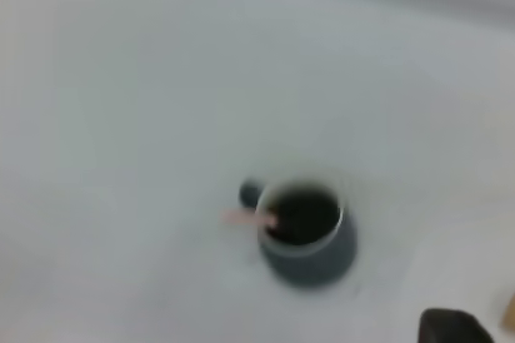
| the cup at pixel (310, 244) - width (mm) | 86 |
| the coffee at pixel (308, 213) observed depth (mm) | 699 |
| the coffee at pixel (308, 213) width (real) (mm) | 58 |
